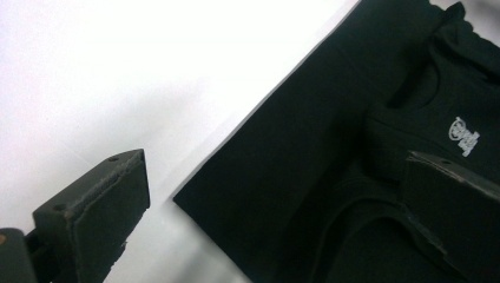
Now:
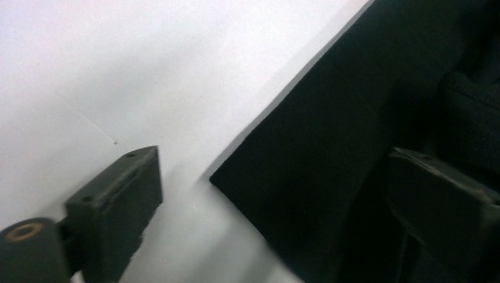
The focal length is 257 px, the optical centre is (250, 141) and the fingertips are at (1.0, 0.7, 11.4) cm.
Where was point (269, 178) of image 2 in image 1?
[222, 197]
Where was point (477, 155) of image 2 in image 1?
[387, 170]
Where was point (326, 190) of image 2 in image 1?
[270, 205]
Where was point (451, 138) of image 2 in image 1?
[368, 157]
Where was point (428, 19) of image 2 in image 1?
[370, 55]
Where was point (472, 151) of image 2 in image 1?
[383, 167]
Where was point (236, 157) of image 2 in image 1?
[195, 181]
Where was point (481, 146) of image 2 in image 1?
[390, 163]
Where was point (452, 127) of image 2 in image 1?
[368, 149]
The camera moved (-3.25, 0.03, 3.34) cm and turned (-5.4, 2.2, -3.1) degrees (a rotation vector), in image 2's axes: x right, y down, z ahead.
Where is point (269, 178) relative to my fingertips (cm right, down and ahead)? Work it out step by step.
Match in image 1: (222, 197)
Lens distortion: small
Corrected for the turn = (222, 197) rotated by (5.4, -2.2, 3.1) degrees = (210, 170)
Shift in x = 210 - 269 = -59 px
Pixels from centre = 210 - 250 = -40 px
Depth = (focal length * move right - pixels from centre * move ahead) / shift = (257 * (-3.25) - (-40) * 3.34) / (-59) = (-835.25 - (-133.6)) / (-59) = -701.65 / (-59) = 11.9 cm
Right of the camera = (x - centre x) * depth / focal length = (269 - 250) * 11.9 / 257 = 0.9 cm
Down from the camera = (y - centre y) * depth / focal length = (178 - 141) * 11.9 / 257 = 1.7 cm
Offset = (right, down, depth) - fingertips = (0.9, 1.7, 11.9) - (1.0, 0.7, 11.4) = (-0.1, 1.0, 0.5) cm
Would closing now pinch that exact spot? maybe
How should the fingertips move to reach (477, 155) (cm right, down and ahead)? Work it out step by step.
Match in image 1: (387, 170)
Lens distortion: small
Corrected for the turn = (387, 170) rotated by (5.4, -2.2, 3.1) degrees = (373, 152)
Shift in x = 373 - 477 = -104 px
Pixels from centre = 373 - 250 = 123 px
Depth = (focal length * move right - pixels from centre * move ahead) / shift = (257 * (-3.25) - 123 * 3.34) / (-104) = (-835.25 - 410.82) / (-104) = -1246.07 / (-104) = 12.0 cm
Right of the camera = (x - centre x) * depth / focal length = (477 - 250) * 12.0 / 257 = 10.6 cm
Down from the camera = (y - centre y) * depth / focal length = (155 - 141) * 12.0 / 257 = 0.7 cm
Offset = (right, down, depth) - fingertips = (10.6, 0.7, 12.0) - (1.0, 0.7, 11.4) = (9.6, 0.0, 0.6) cm
Would closing now pinch that exact spot? no
